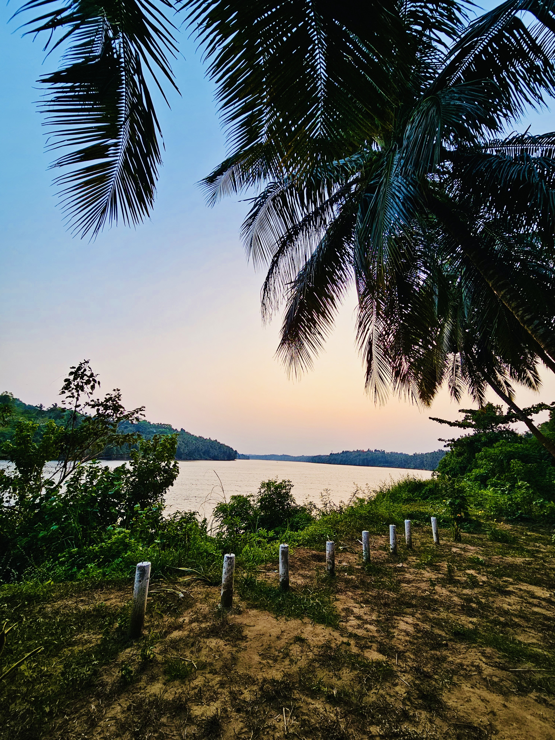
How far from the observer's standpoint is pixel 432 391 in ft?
20.8

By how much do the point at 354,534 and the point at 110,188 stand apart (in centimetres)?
803

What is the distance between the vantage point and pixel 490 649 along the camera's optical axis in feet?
10.0

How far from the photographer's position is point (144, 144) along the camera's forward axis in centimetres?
159

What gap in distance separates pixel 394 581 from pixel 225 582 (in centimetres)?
270

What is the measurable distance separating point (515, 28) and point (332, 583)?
285 inches

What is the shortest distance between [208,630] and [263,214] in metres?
6.07

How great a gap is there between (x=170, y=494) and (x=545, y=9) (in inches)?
687

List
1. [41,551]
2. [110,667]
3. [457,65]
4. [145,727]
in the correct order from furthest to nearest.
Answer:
[41,551] → [457,65] → [110,667] → [145,727]

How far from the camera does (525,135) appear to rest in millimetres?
4047

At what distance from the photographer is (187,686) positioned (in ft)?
7.93

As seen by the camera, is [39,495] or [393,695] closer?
[393,695]

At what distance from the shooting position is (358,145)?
1.76 meters

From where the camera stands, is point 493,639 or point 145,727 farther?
point 493,639

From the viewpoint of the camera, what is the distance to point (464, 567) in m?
5.41

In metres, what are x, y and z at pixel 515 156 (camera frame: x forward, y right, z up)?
(3.91, 2.95, 2.64)

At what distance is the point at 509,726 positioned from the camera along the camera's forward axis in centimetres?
213

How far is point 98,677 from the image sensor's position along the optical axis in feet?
8.11

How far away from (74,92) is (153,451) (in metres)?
6.60

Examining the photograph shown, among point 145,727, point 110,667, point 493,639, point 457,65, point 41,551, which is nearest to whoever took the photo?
point 145,727

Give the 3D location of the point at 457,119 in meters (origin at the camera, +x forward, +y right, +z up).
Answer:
(3.36, 1.92, 2.67)

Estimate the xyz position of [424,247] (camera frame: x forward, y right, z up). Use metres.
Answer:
(5.52, 2.56, 2.15)

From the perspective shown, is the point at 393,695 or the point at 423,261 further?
the point at 423,261
